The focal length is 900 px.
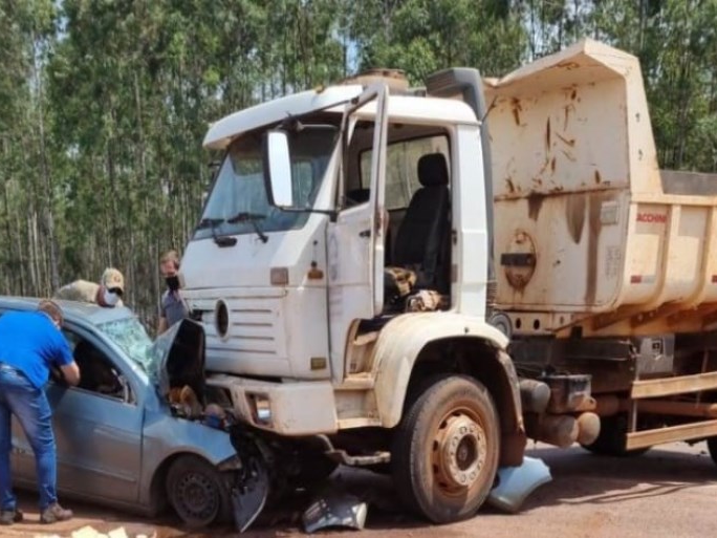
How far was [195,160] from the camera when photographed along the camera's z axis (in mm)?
30923

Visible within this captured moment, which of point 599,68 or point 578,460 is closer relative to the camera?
point 599,68

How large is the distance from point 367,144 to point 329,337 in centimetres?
132

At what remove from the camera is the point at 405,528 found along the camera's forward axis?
19.7 ft

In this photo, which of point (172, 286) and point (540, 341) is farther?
point (172, 286)

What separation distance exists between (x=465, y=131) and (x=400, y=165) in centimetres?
52

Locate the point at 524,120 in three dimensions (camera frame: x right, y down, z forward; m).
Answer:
(1.37, -1.23, 7.41)

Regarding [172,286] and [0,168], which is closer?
[172,286]

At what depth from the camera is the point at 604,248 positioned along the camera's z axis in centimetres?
667

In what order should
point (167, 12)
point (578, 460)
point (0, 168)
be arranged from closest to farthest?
point (578, 460), point (167, 12), point (0, 168)

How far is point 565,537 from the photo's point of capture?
5.89 meters

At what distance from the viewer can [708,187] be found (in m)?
7.38

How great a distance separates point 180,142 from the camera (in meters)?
31.7

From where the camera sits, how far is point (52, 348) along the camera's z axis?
623cm

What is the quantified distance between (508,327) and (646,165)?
5.24 ft

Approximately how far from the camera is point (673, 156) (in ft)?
74.2

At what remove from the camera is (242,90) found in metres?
30.9

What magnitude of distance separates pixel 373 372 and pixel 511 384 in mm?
1197

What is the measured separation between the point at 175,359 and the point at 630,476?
4401 millimetres

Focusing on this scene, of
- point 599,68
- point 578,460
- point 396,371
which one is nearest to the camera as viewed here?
point 396,371

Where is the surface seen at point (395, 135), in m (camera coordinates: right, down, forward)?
(0.26, -0.93, 6.26)

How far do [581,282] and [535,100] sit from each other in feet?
5.23

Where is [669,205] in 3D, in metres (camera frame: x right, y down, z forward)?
(2.35, -0.48, 6.80)
